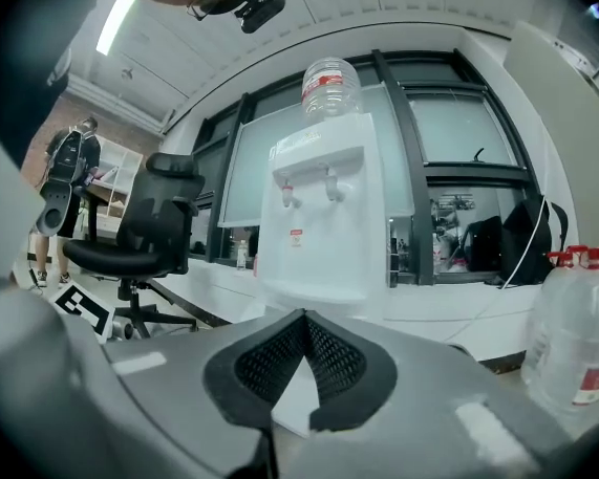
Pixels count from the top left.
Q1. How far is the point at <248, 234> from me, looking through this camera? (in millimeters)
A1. 1361 millimeters

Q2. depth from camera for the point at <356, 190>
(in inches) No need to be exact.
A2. 12 inches

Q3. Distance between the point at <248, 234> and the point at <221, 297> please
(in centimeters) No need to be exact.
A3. 62 centimeters

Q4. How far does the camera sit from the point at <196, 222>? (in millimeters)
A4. 1692 millimeters

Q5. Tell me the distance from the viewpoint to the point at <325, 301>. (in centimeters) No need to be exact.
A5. 26 centimeters

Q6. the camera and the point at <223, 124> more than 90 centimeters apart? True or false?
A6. true

